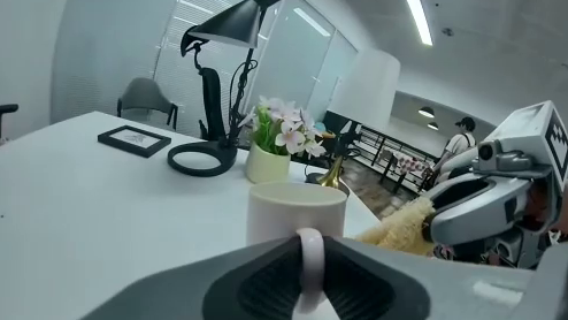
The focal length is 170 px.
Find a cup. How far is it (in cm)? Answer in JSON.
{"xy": [281, 207], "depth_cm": 11.4}
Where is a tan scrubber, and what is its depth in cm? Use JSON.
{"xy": [399, 233], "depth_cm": 11.5}
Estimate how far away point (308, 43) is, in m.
2.26
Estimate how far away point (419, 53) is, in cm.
316.0
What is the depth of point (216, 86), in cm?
78.3
